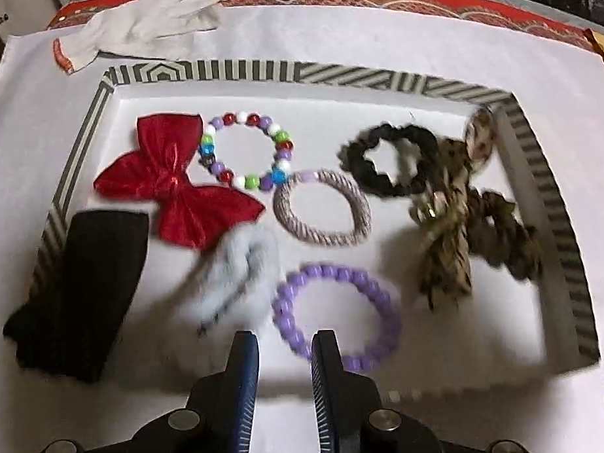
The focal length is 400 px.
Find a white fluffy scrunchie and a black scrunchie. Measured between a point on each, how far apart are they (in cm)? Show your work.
White fluffy scrunchie: pixel (233, 295), depth ≈ 18.4 cm
Black scrunchie: pixel (375, 182), depth ≈ 26.2 cm
Gap in the image plane ≈ 10.5 cm
Depth gap = 26.2 − 18.4 = 7.8 cm
Total distance = √(gap in the image plane² + depth gap²) = √(10.5² + 7.8²) = 13.1 cm
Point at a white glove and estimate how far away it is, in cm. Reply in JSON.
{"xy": [146, 26], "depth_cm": 34.1}
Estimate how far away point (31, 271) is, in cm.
22.9
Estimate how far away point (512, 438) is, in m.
0.195
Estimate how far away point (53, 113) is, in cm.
29.5
